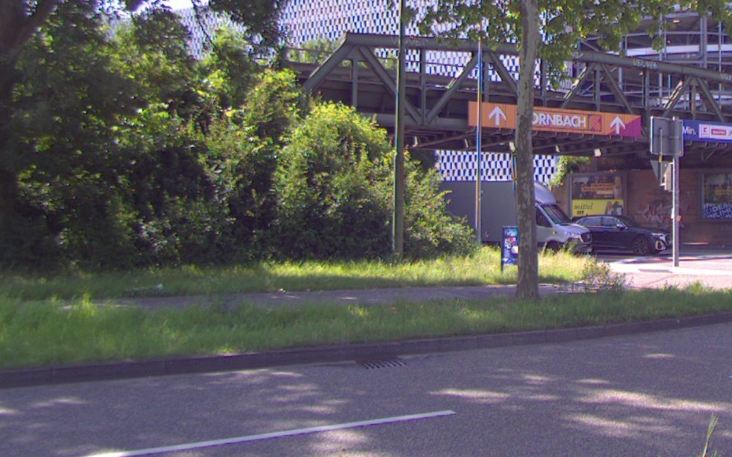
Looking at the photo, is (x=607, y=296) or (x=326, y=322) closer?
(x=326, y=322)

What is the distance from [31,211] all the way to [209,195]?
3.99m

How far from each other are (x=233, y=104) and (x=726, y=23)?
1476 cm

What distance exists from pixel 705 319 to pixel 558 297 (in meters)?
2.28

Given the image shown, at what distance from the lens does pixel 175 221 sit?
20.5 meters

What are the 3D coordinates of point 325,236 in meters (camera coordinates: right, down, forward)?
(-1.00, 0.19, 21.38)

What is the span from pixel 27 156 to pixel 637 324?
13.3 meters

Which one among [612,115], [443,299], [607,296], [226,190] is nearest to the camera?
[607,296]

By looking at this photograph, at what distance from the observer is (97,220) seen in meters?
20.0

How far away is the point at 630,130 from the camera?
35.1 m

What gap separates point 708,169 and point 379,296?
34840 mm

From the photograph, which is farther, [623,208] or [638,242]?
[623,208]

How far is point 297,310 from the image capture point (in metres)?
11.8

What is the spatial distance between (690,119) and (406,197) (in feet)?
62.1

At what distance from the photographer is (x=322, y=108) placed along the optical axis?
26.5m

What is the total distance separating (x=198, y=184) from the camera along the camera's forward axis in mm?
21944

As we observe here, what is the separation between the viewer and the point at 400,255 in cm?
2073

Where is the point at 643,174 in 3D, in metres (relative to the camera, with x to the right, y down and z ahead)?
(16.59, -3.08, 44.33)

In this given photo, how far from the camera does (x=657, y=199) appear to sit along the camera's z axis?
4379 centimetres

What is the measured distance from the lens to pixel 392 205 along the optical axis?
2066cm

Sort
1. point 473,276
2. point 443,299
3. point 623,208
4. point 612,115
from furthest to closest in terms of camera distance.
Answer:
point 623,208, point 612,115, point 473,276, point 443,299

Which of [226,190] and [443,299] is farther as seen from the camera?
[226,190]

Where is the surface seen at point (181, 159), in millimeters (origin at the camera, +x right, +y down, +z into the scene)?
(-4881, -1833, 22578)
